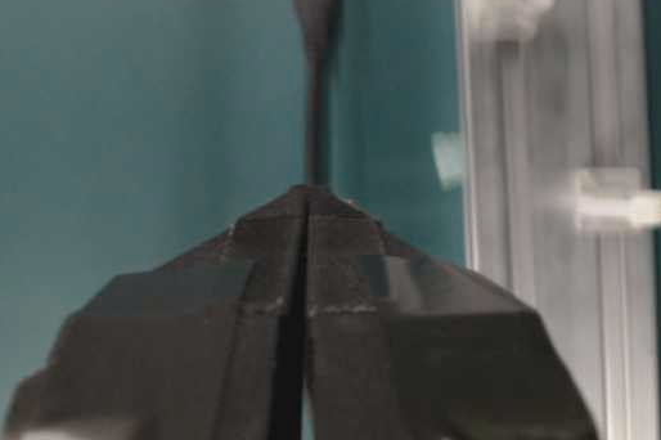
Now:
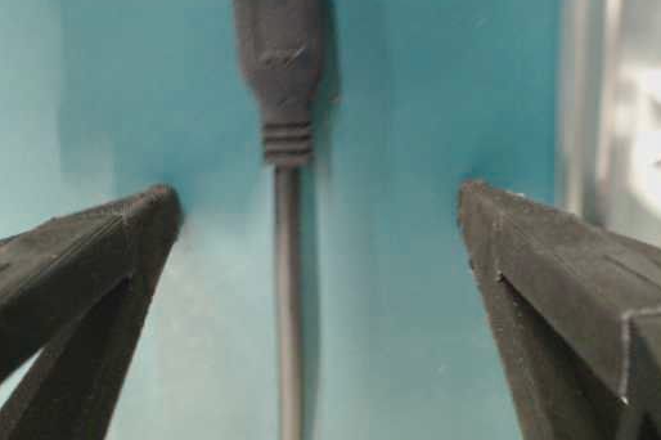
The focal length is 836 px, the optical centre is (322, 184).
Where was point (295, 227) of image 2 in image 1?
[316, 92]
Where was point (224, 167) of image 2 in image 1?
[280, 61]
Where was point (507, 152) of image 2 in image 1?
[429, 51]
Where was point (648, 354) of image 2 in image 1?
on the gripper
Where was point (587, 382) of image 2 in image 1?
on the gripper
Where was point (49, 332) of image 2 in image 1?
on the gripper
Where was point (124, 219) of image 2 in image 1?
on the gripper
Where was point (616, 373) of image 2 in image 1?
on the gripper
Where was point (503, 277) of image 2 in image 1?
on the gripper
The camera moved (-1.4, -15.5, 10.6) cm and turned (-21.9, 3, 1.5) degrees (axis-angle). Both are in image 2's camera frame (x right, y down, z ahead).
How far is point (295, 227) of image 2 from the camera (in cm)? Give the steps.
In image 1: (316, 92)
Lens distortion: small
With the camera's turn undone = (316, 92) rotated by (21.9, -3, -1.5) degrees = (261, -264)
Shift in y = -264 - 227 = -491 px
Pixels from centre = -264 - 184 = -448 px
Depth = (focal length * move down - pixels from centre * move ahead) / shift = (836 * (-15.5) - (-448) * 10.6) / (-491) = (-12958 - (-4748.8)) / (-491) = -8209.2 / (-491) = 16.7 cm
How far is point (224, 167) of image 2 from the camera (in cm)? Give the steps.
In image 1: (280, 61)
Lens distortion: small
With the camera's turn undone = (280, 61) rotated by (21.9, -3, -1.5) degrees = (218, -303)
Shift in y = -303 - 167 = -470 px
Pixels from centre = -303 - 184 = -487 px
Depth = (focal length * move down - pixels from centre * move ahead) / shift = (836 * (-15.5) - (-487) * 10.6) / (-470) = (-12958 - (-5162.2)) / (-470) = -7795.8 / (-470) = 16.6 cm
